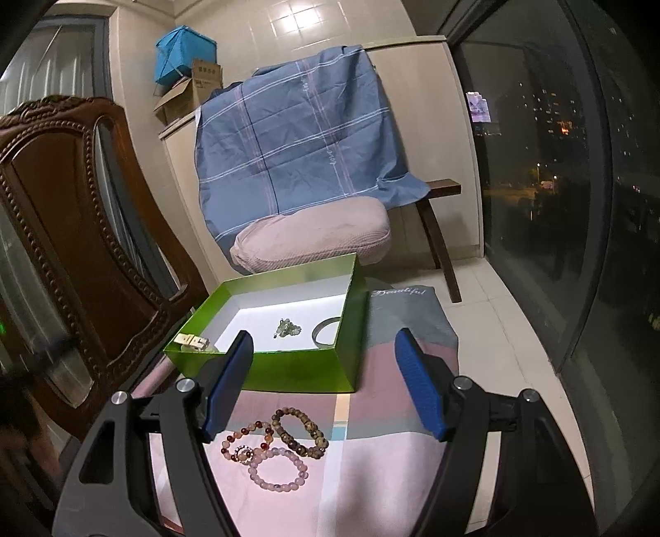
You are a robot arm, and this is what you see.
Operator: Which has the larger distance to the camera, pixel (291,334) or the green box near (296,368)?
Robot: Pixel (291,334).
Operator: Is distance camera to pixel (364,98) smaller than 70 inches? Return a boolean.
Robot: True
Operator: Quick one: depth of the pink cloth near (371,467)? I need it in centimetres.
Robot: 16.8 centimetres.
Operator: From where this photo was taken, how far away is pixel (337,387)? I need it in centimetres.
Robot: 25.3 centimetres.
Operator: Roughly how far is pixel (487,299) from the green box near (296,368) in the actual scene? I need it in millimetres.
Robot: 935 millimetres.
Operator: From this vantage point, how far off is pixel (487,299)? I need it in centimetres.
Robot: 88.0 centimetres.
